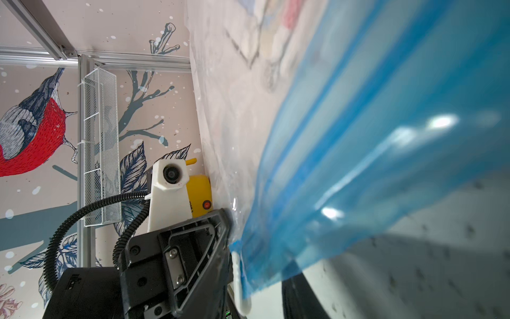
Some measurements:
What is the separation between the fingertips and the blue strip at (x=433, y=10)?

approx 0.107 metres

